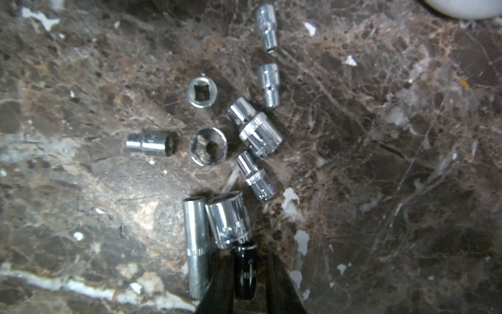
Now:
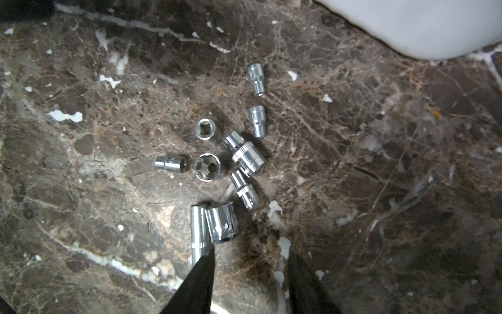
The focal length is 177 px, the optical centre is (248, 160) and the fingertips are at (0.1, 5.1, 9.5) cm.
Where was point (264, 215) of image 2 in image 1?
[277, 205]
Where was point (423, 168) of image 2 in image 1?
[448, 144]
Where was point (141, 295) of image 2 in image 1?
out of view
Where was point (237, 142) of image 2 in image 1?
[246, 113]
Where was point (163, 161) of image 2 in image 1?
[138, 140]
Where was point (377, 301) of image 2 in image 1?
[400, 290]
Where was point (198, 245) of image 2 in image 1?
[196, 251]
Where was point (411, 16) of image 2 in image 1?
out of view
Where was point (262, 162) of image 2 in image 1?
[280, 140]
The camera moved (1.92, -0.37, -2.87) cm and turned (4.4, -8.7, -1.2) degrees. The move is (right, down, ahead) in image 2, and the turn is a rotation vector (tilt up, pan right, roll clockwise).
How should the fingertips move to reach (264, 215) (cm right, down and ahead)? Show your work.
Match in image 1: (277, 205)
Lens distortion: small
With the camera's turn undone = (277, 205) rotated by (-4.4, 8.7, 1.2) degrees = (305, 223)
Shift in x = 305 - 264 = 41 px
Pixels from centre = 305 - 248 = 57 px
Depth = (focal length * move right - pixels from centre * move ahead) / shift = (177 * 1.92 - 57 * (-2.87)) / 41 = (339.84 - (-163.59)) / 41 = 503.43 / 41 = 12.3 cm
Right of the camera ~ 1.1 cm
Down from the camera ~ 3.6 cm
Offset = (right, down, depth) - fingertips = (1.1, 3.6, 12.3) - (0.1, 5.1, 9.5) = (1.0, -1.5, 2.8) cm
Between the fingers? no
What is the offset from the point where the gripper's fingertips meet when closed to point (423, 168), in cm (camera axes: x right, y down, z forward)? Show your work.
Match in image 1: (448, 144)
Lens distortion: small
With the camera's turn undone = (448, 144) rotated by (-4.4, 8.7, 1.2) degrees = (522, 161)
Shift in x = 522 - 423 = 99 px
Pixels from centre = 522 - 248 = 274 px
Depth = (focal length * move right - pixels from centre * move ahead) / shift = (177 * 1.92 - 274 * (-2.87)) / 99 = (339.84 - (-786.38)) / 99 = 1126.22 / 99 = 11.4 cm
Right of the camera = (x - centre x) * depth / focal length = (423 - 248) * 11.4 / 177 = 11.3 cm
Down from the camera = (y - centre y) * depth / focal length = (168 - 160) * 11.4 / 177 = 0.5 cm
Offset = (right, down, depth) - fingertips = (11.3, 0.5, 11.4) - (0.1, 5.1, 9.5) = (11.2, -4.6, 1.9) cm
Between the fingers? no
